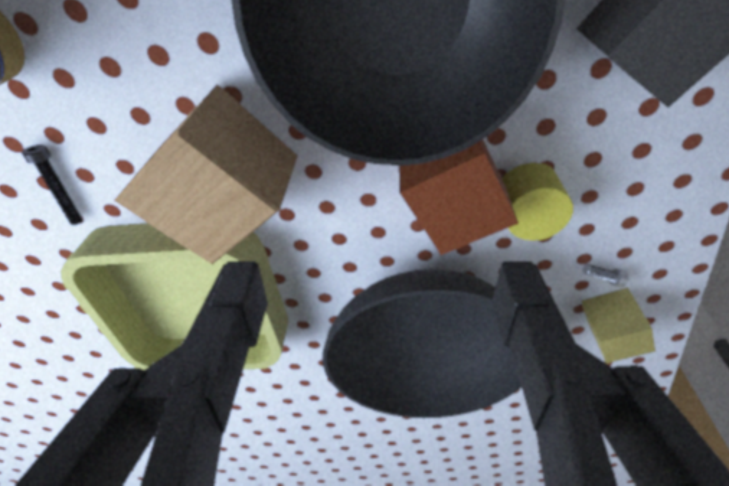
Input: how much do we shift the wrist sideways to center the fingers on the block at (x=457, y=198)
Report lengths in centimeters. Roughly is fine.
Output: 4 centimeters right
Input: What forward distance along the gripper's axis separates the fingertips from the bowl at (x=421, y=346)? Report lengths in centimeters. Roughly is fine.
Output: 13 centimeters
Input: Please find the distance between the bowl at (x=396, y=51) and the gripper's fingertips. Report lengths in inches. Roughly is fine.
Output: 5 inches
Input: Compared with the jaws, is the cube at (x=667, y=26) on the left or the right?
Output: Right
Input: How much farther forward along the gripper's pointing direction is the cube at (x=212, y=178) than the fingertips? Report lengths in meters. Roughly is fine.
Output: 0.08 meters
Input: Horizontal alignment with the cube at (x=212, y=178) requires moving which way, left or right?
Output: Left
